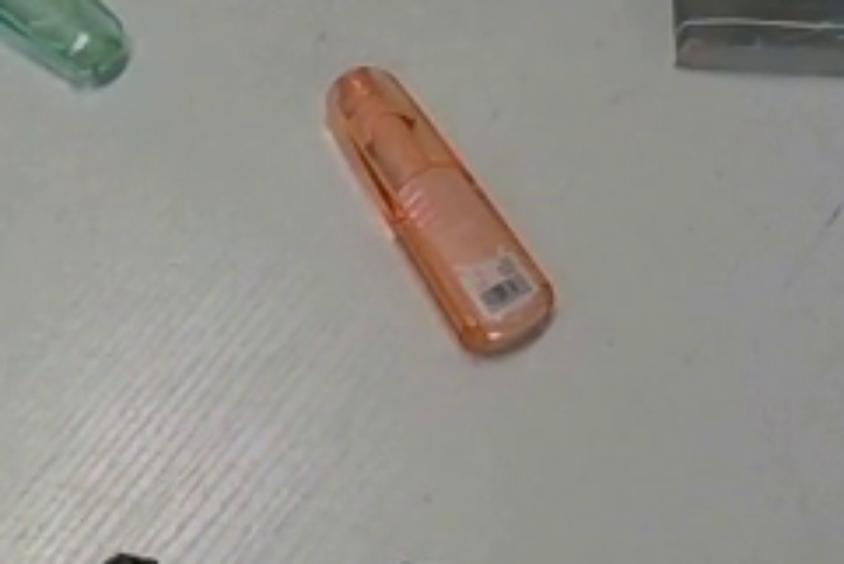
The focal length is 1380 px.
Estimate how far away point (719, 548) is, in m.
0.351
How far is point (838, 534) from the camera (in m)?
0.354
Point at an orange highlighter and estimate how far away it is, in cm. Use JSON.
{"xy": [485, 285], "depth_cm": 35.0}
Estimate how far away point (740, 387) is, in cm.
36.2
